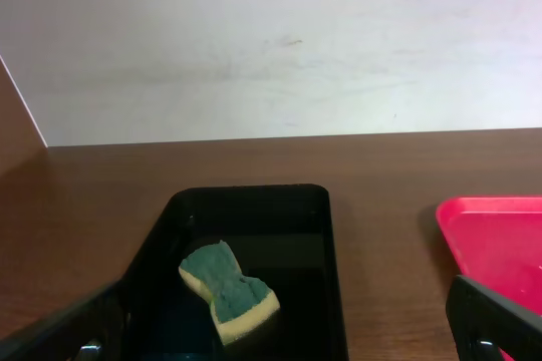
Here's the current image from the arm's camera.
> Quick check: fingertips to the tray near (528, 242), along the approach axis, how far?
8.2 in
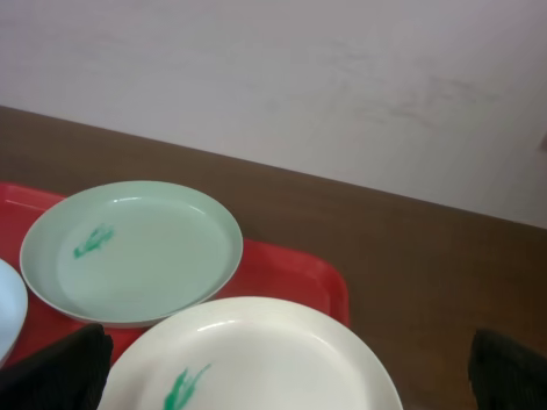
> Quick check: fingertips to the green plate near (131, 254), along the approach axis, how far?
9.3 in
